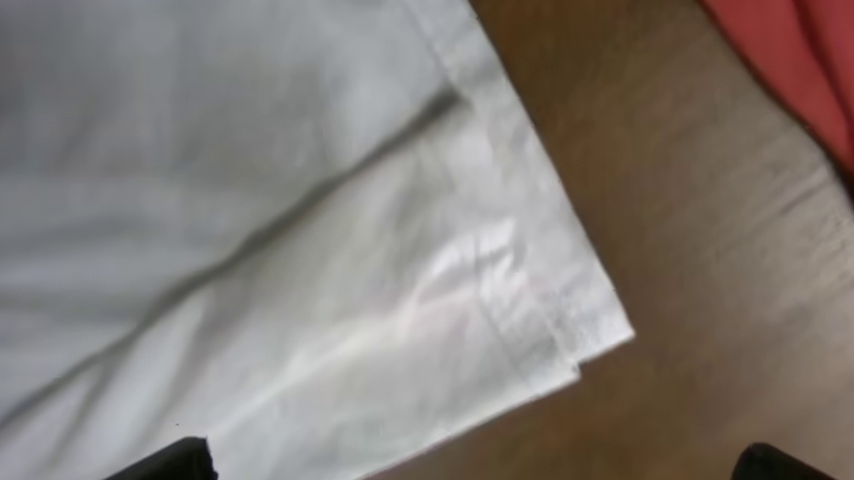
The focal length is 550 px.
Please give the horizontal and the vertical move that line up the jaws with the white fabric at (189, 99). Reply in plain English. Answer: Move 0.112 meters left and 0.042 meters up to align with the white fabric at (189, 99).
how far ahead along the gripper direction is the white fabric at (189, 99)
Reply in plain English. Answer: That'd be 0.149 meters.
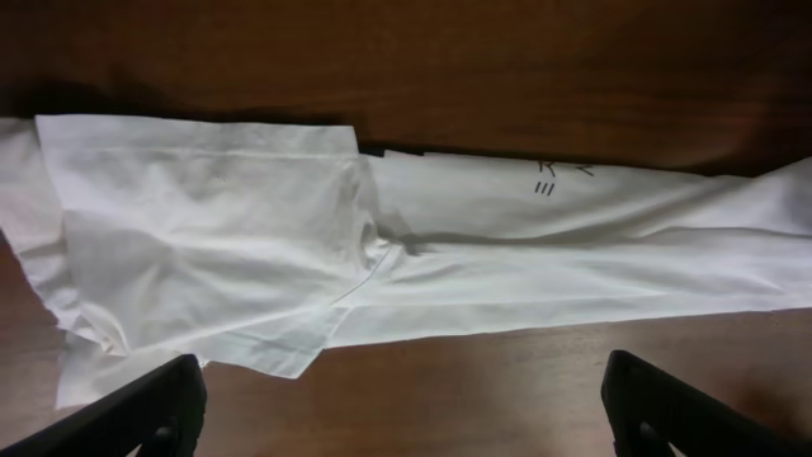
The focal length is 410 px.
how far ahead along the gripper direction is the white fabric at (230, 264)
Reply in plain English. Answer: That'd be 0.173 meters.
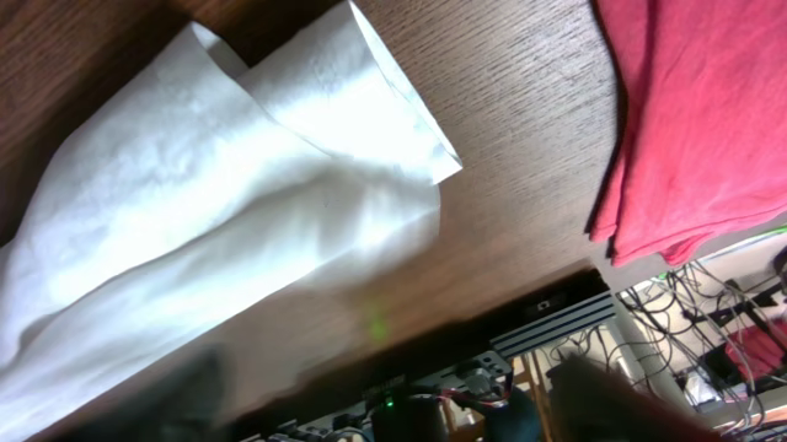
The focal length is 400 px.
how far ahead along the gripper direction is the white fabric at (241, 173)
Reply in plain English. Answer: That'd be 0.074 meters.
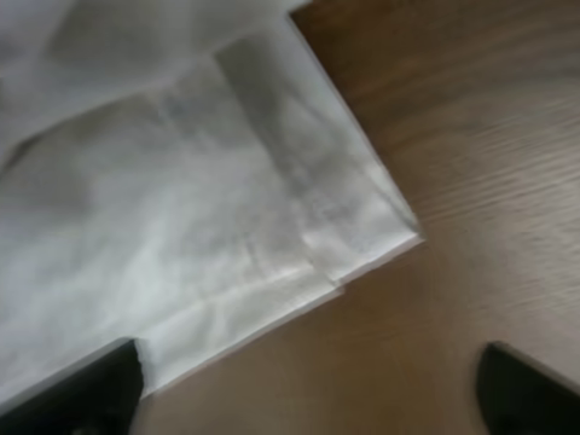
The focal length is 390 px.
how far ahead along the gripper direction is the white fabric at (185, 213)
Reply in plain English. Answer: That'd be 0.067 meters.
